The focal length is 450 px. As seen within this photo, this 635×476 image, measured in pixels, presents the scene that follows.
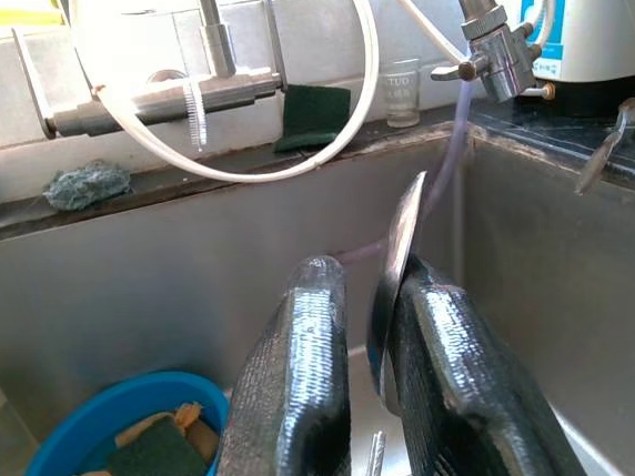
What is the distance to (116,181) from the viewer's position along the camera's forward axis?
1.190 feet

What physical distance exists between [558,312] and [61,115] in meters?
0.408

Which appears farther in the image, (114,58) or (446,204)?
(446,204)

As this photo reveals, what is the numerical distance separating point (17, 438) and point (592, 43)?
21.88 inches

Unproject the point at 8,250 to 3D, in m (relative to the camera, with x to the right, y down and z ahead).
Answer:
(-0.243, 0.010, 0.350)

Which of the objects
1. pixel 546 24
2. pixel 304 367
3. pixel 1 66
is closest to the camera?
pixel 304 367

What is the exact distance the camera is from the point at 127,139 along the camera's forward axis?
38.1 cm

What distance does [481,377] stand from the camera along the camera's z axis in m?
0.059

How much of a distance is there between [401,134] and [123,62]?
24.8 centimetres

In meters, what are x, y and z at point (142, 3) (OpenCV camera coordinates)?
(-0.141, -0.189, 0.359)

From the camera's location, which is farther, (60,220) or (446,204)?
(446,204)

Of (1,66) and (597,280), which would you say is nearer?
(597,280)

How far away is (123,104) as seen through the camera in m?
0.328

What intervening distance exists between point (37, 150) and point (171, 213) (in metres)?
0.122

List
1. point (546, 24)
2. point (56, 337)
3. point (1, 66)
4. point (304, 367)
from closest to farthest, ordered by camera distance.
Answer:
point (304, 367)
point (546, 24)
point (1, 66)
point (56, 337)

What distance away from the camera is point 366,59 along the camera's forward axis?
40.4 centimetres

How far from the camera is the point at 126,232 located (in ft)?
1.213

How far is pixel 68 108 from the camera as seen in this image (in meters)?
0.331

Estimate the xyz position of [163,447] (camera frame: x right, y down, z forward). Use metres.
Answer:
(-0.134, 0.183, 0.385)

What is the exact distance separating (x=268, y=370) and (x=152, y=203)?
0.326m

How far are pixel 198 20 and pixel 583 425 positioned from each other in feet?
1.488

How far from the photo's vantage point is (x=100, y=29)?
13.98 inches

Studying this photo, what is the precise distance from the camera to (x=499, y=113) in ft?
1.308
